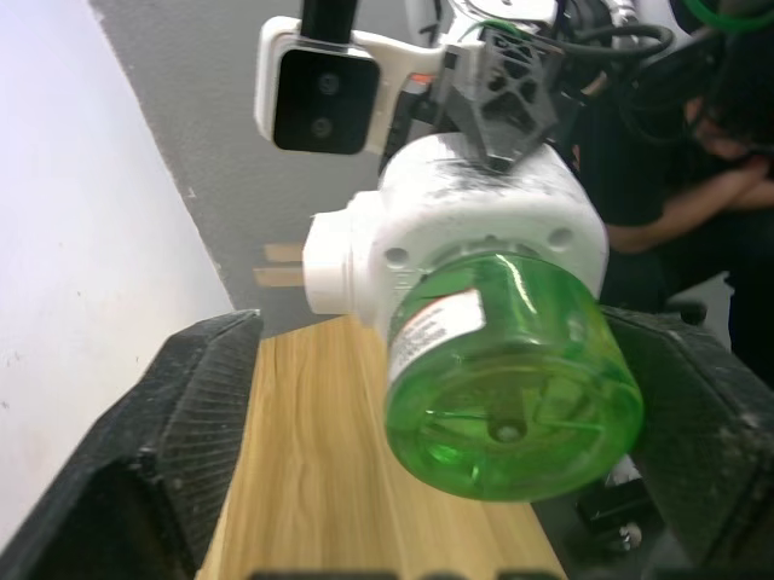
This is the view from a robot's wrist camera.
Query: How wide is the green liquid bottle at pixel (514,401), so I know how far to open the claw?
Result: 4.0cm
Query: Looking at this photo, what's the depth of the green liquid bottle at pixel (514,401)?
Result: 8.0cm
